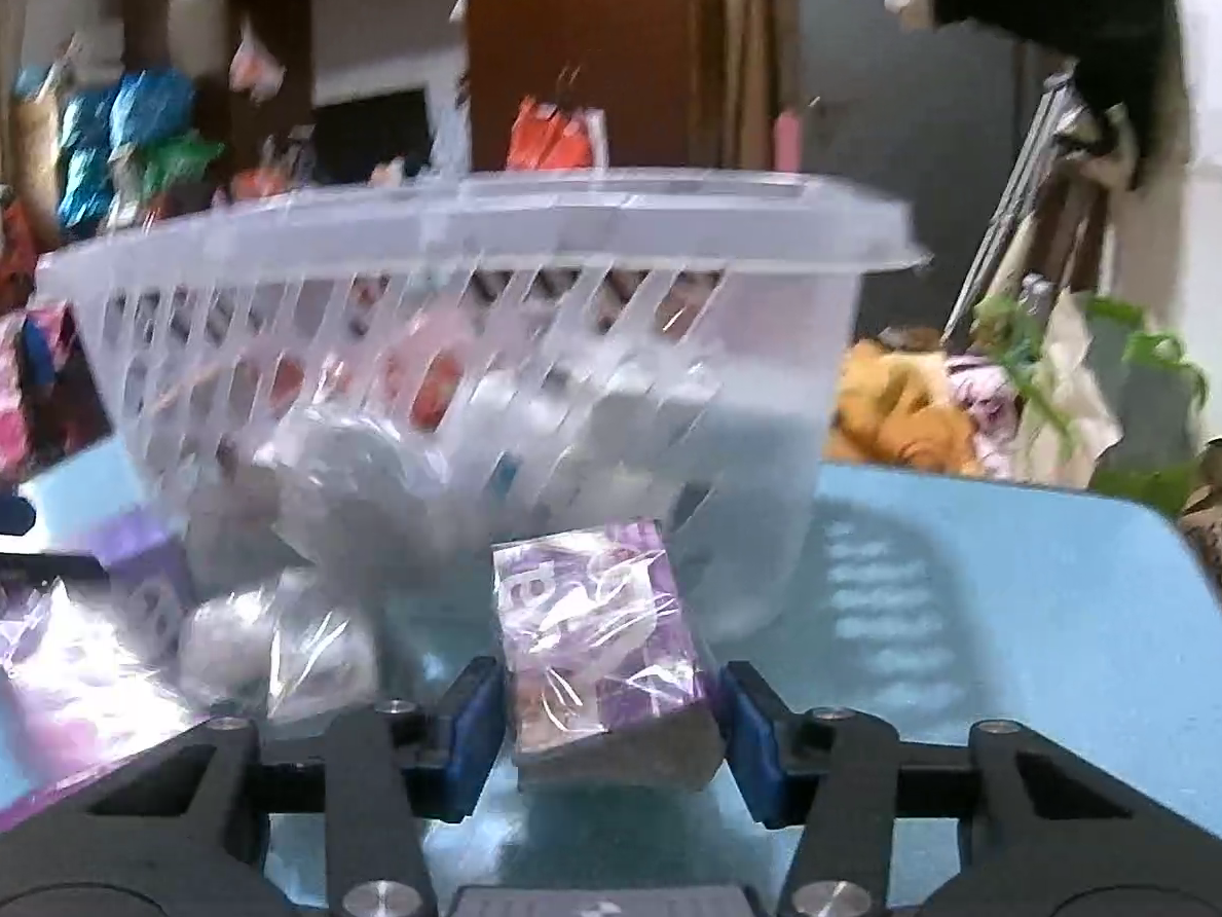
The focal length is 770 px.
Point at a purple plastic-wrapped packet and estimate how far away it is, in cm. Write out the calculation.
Pixel: (595, 632)
Edge pixels: (506, 657), (682, 614)
Span in pixels = sqrt((682 - 506)^2 + (657 - 614)^2) = 181 px
Physical span: about 3.2 cm
Distance = focal length * physical span / span in pixels = 770 * 3.2 / 181 = 13.6 cm
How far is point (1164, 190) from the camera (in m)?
0.953
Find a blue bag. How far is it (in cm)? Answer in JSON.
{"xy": [155, 103], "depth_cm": 244.7}
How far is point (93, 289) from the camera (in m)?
0.194
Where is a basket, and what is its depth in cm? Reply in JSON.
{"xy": [658, 326], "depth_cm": 18.0}
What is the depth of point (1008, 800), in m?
0.069
